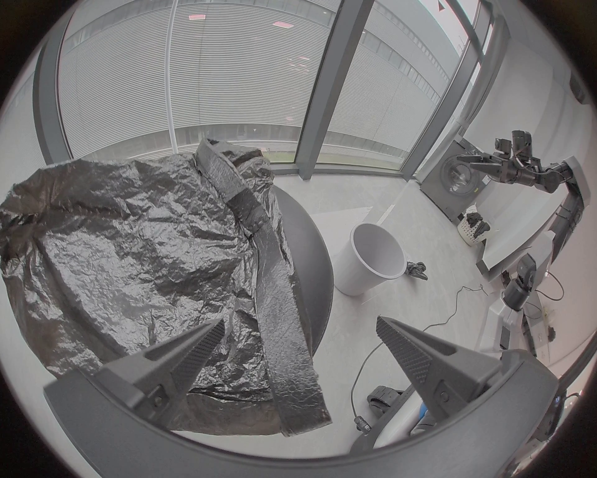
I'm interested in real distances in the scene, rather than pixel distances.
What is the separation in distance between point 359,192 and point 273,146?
72.3 cm

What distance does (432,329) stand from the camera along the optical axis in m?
0.609

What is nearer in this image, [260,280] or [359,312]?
[260,280]

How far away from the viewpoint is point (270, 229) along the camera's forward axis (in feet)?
0.472

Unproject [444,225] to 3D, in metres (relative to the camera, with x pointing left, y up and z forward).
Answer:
(-1.547, 0.145, 1.340)

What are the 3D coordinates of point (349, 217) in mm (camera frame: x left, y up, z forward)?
(-311, 131, 957)

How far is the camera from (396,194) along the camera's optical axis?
4.512 feet

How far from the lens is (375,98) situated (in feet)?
2.800

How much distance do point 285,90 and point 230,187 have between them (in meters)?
0.914

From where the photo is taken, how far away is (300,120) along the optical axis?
86.5 cm

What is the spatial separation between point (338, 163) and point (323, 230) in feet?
2.591

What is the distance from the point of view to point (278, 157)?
1.030 m

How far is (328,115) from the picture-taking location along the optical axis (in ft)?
2.483

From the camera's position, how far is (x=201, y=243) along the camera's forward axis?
4.83 inches

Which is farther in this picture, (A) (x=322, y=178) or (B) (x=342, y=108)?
(A) (x=322, y=178)

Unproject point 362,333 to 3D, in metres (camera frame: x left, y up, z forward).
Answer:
(-0.249, -0.370, 0.553)

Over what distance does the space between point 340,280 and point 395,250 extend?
0.240 meters

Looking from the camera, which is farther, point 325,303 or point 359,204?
point 359,204

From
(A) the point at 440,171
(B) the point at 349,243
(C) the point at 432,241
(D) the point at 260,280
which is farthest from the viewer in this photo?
(A) the point at 440,171

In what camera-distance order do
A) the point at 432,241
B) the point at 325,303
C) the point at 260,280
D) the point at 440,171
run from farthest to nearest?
the point at 440,171 → the point at 432,241 → the point at 325,303 → the point at 260,280

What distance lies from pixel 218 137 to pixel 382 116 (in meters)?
1.225

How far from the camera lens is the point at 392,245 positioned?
56.7 centimetres

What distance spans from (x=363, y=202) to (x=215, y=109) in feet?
3.566
